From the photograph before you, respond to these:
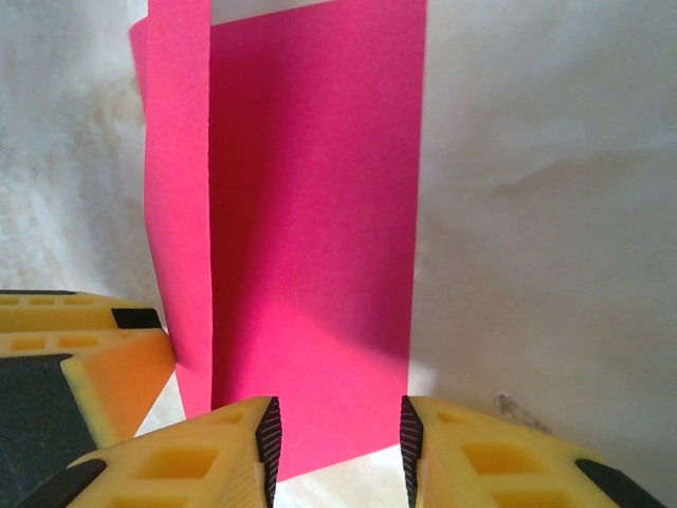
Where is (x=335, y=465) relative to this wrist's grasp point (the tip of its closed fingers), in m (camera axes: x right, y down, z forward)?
(-0.001, 0.028, 0.033)

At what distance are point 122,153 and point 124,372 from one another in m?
0.083

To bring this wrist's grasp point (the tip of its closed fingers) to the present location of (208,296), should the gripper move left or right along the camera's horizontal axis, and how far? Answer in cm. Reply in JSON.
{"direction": "left", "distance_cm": 4.3}

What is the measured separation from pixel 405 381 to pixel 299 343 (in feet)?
0.109

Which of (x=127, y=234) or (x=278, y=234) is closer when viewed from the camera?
(x=278, y=234)

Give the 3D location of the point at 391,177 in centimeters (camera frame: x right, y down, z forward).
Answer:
(1.1, -1.7, 8.6)

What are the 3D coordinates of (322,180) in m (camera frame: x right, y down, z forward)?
(-0.004, -0.018, 0.097)

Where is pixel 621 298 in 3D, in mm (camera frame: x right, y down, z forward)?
(46, 7, 67)

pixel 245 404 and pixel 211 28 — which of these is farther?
pixel 211 28

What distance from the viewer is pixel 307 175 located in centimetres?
9.9

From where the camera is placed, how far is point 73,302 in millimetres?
159

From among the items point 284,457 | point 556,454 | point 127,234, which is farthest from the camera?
point 127,234

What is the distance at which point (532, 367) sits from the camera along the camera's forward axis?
79mm

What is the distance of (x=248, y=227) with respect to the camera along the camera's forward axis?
116 mm

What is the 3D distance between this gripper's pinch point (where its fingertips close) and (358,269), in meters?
0.033

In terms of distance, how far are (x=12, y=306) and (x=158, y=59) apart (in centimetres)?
9.9

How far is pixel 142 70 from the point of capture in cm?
13.3

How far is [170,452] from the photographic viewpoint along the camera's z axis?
0.070m

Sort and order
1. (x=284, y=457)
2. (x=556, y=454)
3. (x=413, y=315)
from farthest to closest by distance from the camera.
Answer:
(x=284, y=457) → (x=413, y=315) → (x=556, y=454)

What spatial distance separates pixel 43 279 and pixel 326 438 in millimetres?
241

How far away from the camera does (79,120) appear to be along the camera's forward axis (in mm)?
172

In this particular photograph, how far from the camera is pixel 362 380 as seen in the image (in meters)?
0.108

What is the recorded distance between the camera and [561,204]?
68 mm

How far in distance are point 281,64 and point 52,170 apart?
17.2 centimetres

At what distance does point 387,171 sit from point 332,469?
9.4cm

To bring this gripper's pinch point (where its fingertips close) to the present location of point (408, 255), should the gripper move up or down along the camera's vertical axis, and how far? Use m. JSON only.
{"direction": "up", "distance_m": 0.036}

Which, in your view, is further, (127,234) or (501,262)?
(127,234)
